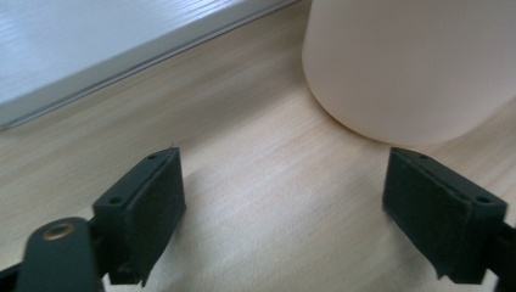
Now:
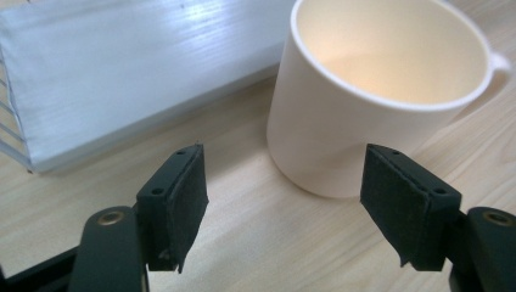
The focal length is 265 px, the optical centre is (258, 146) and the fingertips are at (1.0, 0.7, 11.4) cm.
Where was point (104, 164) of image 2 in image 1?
[79, 118]
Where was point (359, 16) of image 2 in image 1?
out of view
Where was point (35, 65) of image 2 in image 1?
out of view
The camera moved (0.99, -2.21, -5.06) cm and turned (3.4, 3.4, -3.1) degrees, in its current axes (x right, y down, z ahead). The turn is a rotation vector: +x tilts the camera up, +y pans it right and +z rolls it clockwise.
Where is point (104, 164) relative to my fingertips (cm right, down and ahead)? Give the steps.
Same point in image 1: (79, 118)
Lens distortion: small
With the camera's turn undone = (79, 118) rotated by (-3.4, -3.4, 3.1) degrees = (58, 123)
Shift in x = 58 - 104 = -46 px
Pixels from centre = 58 - 258 = -200 px
Depth = (focal length × move right - pixels from centre × move ahead) / shift = (265 × 0.99 - (-200) × (-5.06)) / (-46) = (262.35 - 1012) / (-46) = -749.65 / (-46) = 16.3 cm
Right of the camera ≈ -9.6 cm
Down from the camera ≈ 1.2 cm
Offset = (right, down, depth) - fingertips = (-9.6, 1.2, 16.3) - (1.0, 0.7, 11.4) = (-10.6, 0.5, 4.9) cm
Would closing now pinch that exact spot? no
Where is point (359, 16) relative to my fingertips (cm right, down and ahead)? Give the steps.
Same point in image 1: out of view, so can't triangulate
Depth ≈ 14.3 cm
Right of the camera = (x - centre x) × depth / focal length = (359 - 258) × 14.3 / 265 = 5.5 cm
Down from the camera = (y - centre y) × depth / focal length = (16 - 146) × 14.3 / 265 = -7.0 cm
Offset = (right, down, depth) - fingertips = (5.5, -7.0, 14.3) - (1.0, 0.7, 11.4) = (4.5, -7.7, 2.9) cm
Would closing now pinch that exact spot? no
